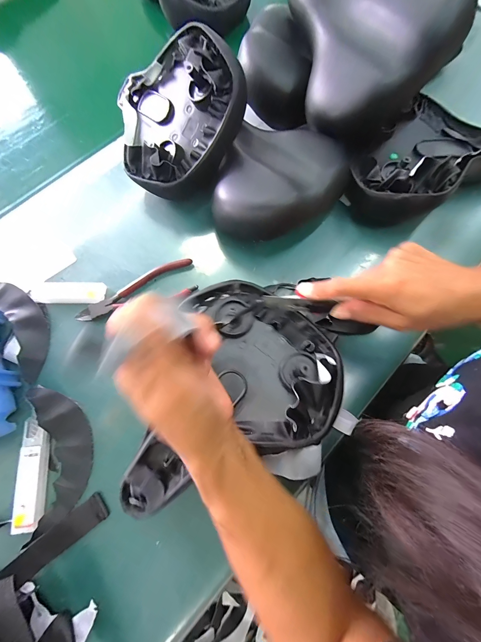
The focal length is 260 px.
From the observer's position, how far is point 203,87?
310mm

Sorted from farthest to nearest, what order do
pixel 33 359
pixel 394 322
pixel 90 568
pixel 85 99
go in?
pixel 85 99 → pixel 33 359 → pixel 90 568 → pixel 394 322

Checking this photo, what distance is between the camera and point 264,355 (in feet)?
0.915

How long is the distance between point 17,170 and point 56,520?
511mm

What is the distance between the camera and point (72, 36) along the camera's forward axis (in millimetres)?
702

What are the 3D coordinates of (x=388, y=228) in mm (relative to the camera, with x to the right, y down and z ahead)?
(216, -134, 381)

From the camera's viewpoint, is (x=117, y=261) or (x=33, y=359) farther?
(x=117, y=261)

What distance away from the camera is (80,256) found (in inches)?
14.30

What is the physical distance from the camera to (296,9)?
36.5 cm

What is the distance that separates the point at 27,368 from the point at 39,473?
0.383 feet

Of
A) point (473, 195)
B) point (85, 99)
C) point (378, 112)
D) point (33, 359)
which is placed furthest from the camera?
point (85, 99)

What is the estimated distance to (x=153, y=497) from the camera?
0.238m

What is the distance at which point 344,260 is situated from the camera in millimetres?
400

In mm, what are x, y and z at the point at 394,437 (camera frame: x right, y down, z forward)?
(108, 81, 183)

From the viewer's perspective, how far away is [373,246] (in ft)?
1.301

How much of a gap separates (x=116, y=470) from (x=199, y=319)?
22.0 centimetres

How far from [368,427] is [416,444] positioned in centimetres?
3.6

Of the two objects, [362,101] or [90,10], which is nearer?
[362,101]

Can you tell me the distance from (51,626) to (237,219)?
445 mm

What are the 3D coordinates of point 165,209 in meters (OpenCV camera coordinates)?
(-0.108, -0.160, 0.374)

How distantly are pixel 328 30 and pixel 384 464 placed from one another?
19.10 inches

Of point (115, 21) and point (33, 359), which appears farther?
point (115, 21)

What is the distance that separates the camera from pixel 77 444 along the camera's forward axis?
11.48 inches
